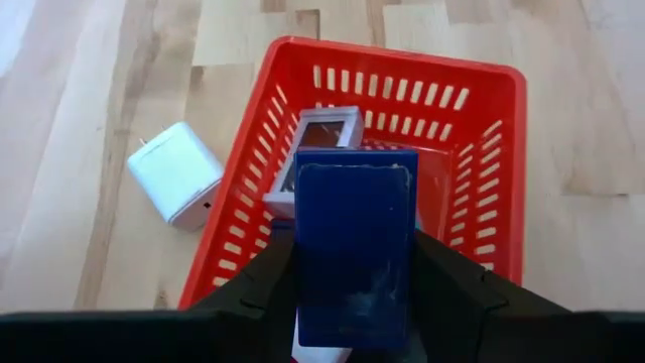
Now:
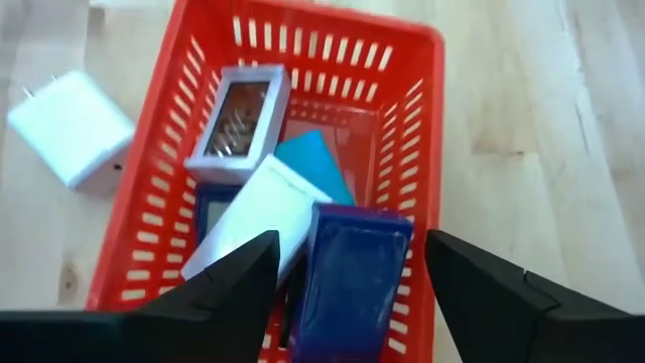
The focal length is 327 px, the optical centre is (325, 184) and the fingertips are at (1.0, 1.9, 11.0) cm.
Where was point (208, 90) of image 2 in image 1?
[287, 130]
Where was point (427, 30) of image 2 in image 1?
[508, 71]
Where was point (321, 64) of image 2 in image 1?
[395, 105]
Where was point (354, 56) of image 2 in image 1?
[429, 98]
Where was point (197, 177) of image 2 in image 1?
[273, 211]
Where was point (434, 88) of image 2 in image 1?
[516, 125]
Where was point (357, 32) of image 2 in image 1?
[433, 75]
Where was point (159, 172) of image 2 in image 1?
[241, 206]
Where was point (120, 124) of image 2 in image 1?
[211, 167]
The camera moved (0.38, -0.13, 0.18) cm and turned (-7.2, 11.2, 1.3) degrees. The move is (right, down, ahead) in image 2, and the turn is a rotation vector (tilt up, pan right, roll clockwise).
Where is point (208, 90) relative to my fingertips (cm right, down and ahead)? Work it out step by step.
Match in image 1: (287, 130)
Lens distortion: small
With the camera's turn undone = (287, 130) rotated by (7.2, -11.2, -1.3) degrees = (216, 85)
Disparity in x = 216 − 208 = 8 px, too small to triangulate
Depth ≈ 15.5 cm
Right of the camera = (x − centre x) × depth / focal length = (208 − 325) × 15.5 / 327 = -5.5 cm
Down from the camera = (y − centre y) × depth / focal length = (90 − 184) × 15.5 / 327 = -4.5 cm
From the fingertips = (right, down, depth) − fingertips = (-5.5, -4.5, 15.5) − (1.0, 1.9, 11.0) = (-6.5, -6.4, 4.5) cm
Would closing now pinch that exact spot? no
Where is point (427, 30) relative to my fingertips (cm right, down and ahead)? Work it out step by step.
Match in image 1: (508, 71)
Lens distortion: small
With the camera's turn undone = (508, 71) rotated by (7.2, -11.2, -1.3) degrees = (435, 31)
Disparity in x = 435 − 427 = 8 px, too small to triangulate
Depth ≈ 14.0 cm
Right of the camera = (x − centre x) × depth / focal length = (427 − 325) × 14.0 / 327 = 4.4 cm
Down from the camera = (y − centre y) × depth / focal length = (30 − 184) × 14.0 / 327 = -6.6 cm
From the fingertips = (right, down, depth) − fingertips = (4.4, -6.6, 14.0) − (1.0, 1.9, 11.0) = (3.4, -8.5, 3.0) cm
Would closing now pinch that exact spot? no
